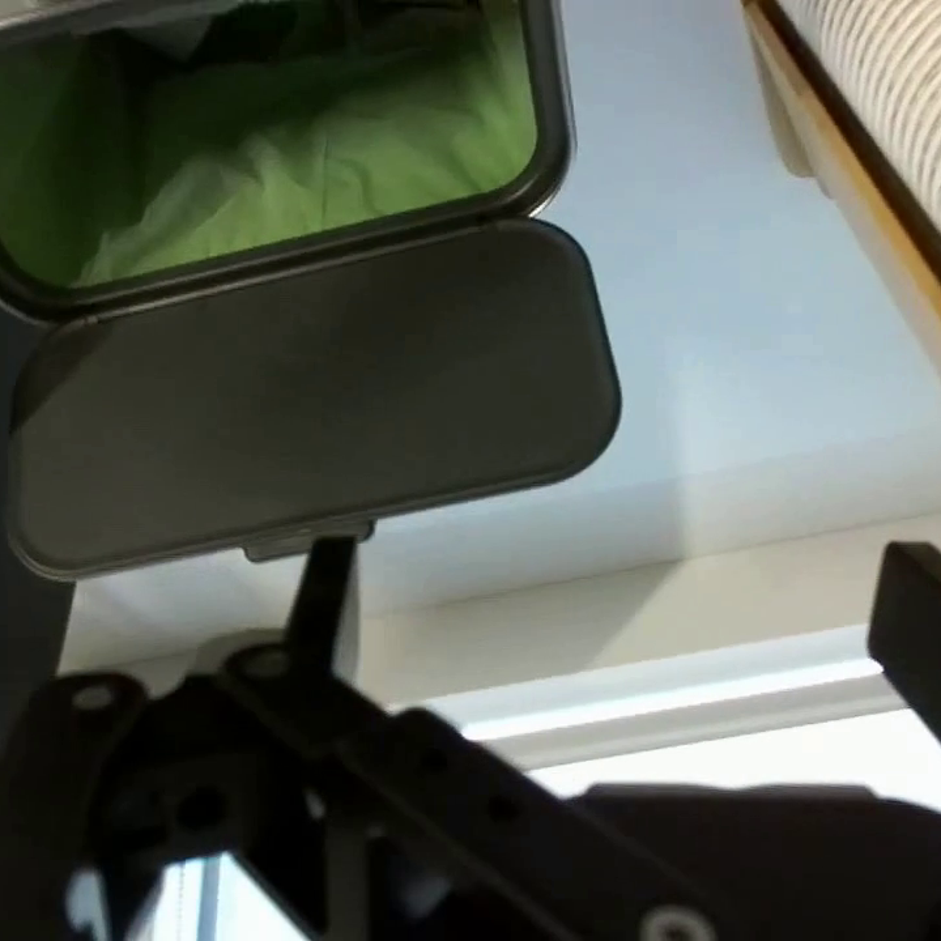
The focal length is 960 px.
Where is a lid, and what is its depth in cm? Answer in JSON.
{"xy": [358, 390], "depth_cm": 35.2}
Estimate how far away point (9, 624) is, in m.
0.479
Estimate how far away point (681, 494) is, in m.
0.866
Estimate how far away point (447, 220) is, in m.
0.376
